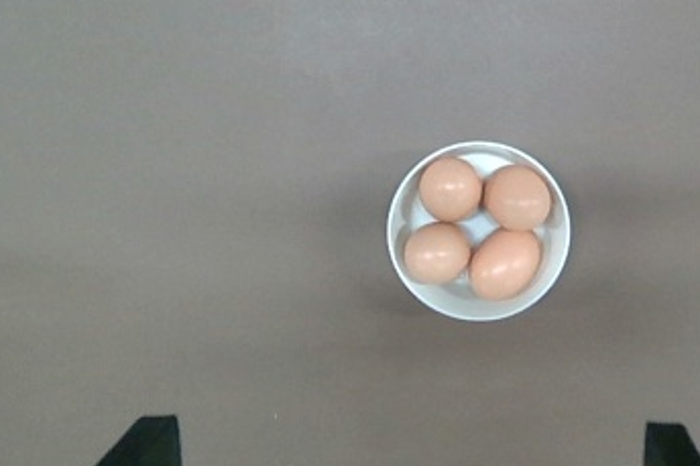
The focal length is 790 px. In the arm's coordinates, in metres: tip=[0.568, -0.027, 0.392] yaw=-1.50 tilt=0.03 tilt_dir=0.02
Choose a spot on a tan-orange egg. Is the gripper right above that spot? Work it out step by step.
Tan-orange egg: at (450, 184)
Spot straight below the gripper: (448, 199)
Error right in the image ≈ 0.002 m
Error up in the image ≈ 0.010 m
Image right, in the arm's axes = (cos(yaw), sin(yaw)) = (cos(-1.50), sin(-1.50)) = (0.071, -0.997)
Image up, in the arm's axes = (-sin(yaw), cos(yaw)) = (0.997, 0.071)
Move = error right * image right + error up * image up = 0.002 * (0.071, -0.997) + 0.010 * (0.997, 0.071) = (0.010, -0.001) m
Target = tip + move = (0.568, -0.027) + (0.010, -0.001) = (0.578, -0.028) m
Distance to move = sqrt(0.010^2 + (-0.001)^2) = 0.010 m
Lined up (within 0.02 m)? 0.010 < 0.02, so yes
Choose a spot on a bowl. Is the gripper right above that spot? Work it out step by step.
Bowl: at (450, 300)
Spot straight below the gripper: (448, 199)
Error right in the image ≈ 0.000 m
Error up in the image ≈ -0.070 m
Image right, in the arm's axes = (cos(yaw), sin(yaw)) = (cos(-1.50), sin(-1.50)) = (0.071, -0.997)
Image up, in the arm's axes = (-sin(yaw), cos(yaw)) = (0.997, 0.071)
Move = error right * image right + error up * image up = 0.000 * (0.071, -0.997) + (-0.070) * (0.997, 0.071) = (-0.070, -0.005) m
Target = tip + move = (0.568, -0.027) + (-0.070, -0.005) = (0.498, -0.032) m
Distance to move = sqrt((-0.070)^2 + (-0.005)^2) = 0.070 m
Lined up (within 0.02 m)? 0.070 >= 0.02, so no
